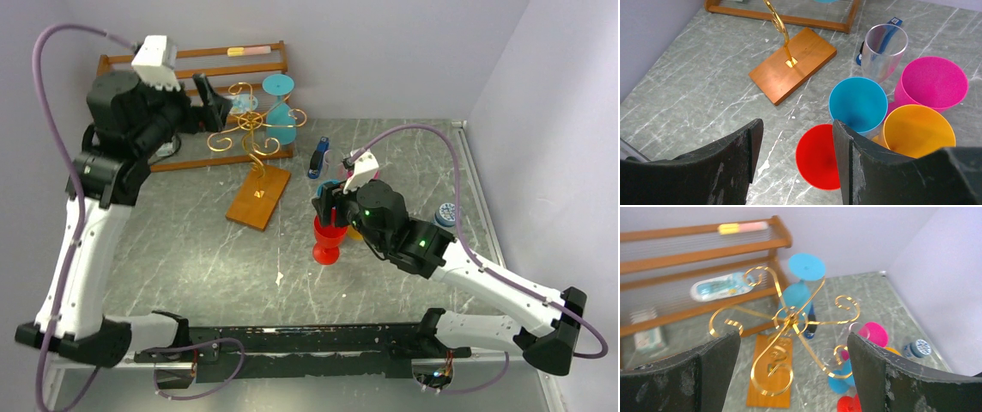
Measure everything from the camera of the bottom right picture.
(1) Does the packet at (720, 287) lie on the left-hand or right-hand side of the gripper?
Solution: left
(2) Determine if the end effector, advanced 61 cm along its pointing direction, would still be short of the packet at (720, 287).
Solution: no
